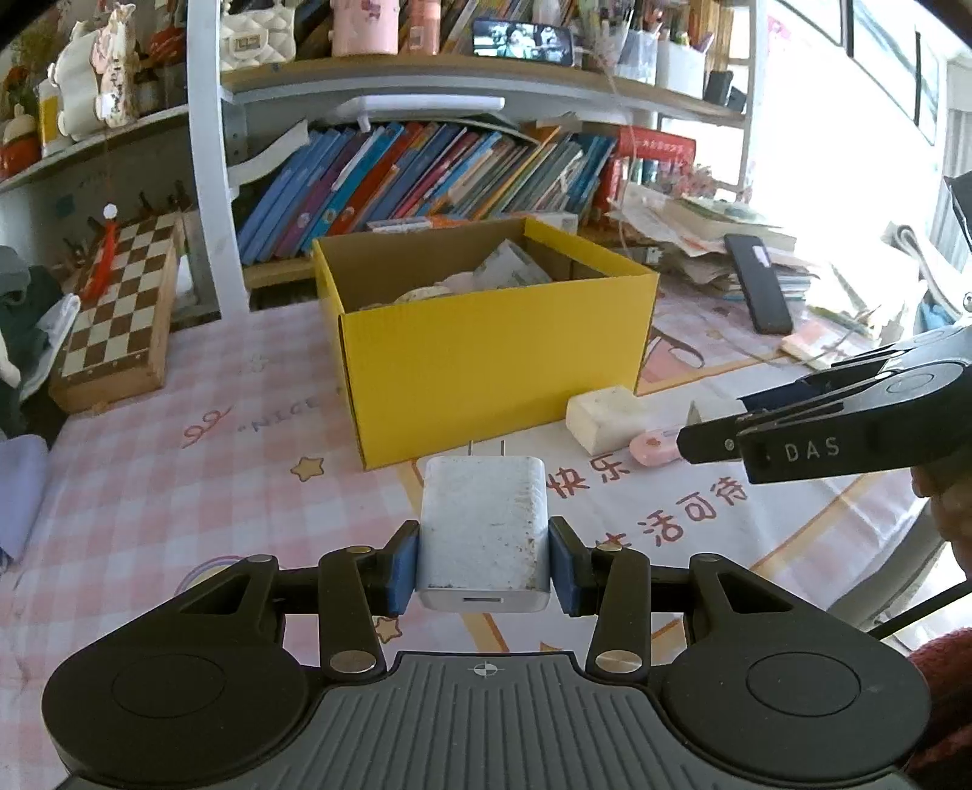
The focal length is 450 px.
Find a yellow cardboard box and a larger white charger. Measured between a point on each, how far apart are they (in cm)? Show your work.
Yellow cardboard box: pixel (437, 374), depth ~ 28.7 cm
Larger white charger: pixel (484, 505), depth ~ 14.0 cm
Difference in the image plane ~ 6.4 cm
Depth difference = 28.7 - 14.0 = 14.7 cm
Straight-line distance = sqrt(difference in the image plane**2 + depth difference**2) = sqrt(6.4**2 + 14.7**2) = 16.0 cm
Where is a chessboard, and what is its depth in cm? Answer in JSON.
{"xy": [113, 352], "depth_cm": 34.8}
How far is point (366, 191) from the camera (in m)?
0.590
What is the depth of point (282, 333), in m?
0.484
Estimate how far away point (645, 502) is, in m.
0.291
